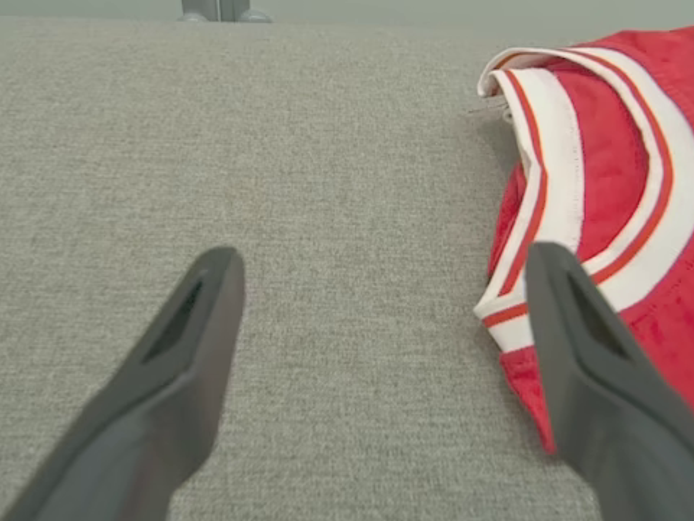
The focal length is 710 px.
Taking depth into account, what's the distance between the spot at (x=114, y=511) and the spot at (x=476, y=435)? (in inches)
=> 5.7 inches
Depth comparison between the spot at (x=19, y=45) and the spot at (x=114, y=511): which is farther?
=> the spot at (x=19, y=45)
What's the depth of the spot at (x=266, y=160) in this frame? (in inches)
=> 11.4 inches
